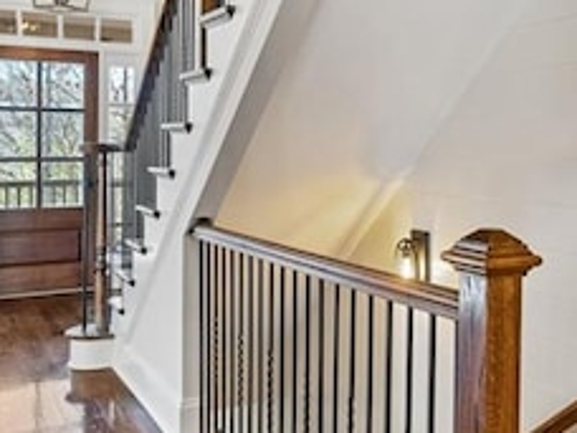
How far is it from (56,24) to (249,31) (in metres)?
4.24

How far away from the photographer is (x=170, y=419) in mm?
3278

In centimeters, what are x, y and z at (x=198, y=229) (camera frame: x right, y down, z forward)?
(-34, 4, 312)

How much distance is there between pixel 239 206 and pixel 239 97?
2.31 feet

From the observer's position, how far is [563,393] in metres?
2.69

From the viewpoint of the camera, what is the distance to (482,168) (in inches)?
118

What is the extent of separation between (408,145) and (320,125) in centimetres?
59

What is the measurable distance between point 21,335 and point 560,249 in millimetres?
3633

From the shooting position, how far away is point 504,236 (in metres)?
1.36

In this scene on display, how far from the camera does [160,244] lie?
11.3ft

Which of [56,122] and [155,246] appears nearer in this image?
[155,246]

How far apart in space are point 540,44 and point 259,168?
3.81 ft

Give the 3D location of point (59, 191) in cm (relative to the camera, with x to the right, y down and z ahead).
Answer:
(-180, -23, 634)

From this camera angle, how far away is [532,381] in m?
2.85

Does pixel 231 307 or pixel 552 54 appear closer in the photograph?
pixel 552 54

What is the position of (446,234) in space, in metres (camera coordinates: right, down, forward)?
(0.70, 0.07, 3.24)

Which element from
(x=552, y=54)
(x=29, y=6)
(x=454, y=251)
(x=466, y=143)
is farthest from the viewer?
(x=29, y=6)

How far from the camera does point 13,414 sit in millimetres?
3637

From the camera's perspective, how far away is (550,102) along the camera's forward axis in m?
2.60

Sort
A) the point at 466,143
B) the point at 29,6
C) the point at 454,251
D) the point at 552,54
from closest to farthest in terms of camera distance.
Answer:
the point at 454,251 → the point at 552,54 → the point at 466,143 → the point at 29,6

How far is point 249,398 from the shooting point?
9.43 feet

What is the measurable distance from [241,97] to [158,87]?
1275 millimetres
